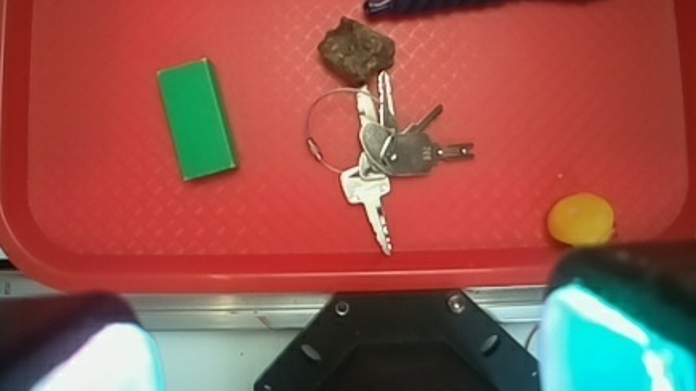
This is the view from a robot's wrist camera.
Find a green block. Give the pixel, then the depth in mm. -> <196, 119>, 297 mm
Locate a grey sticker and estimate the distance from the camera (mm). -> I can't answer that: there isn't a grey sticker in the photo.
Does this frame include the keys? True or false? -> true
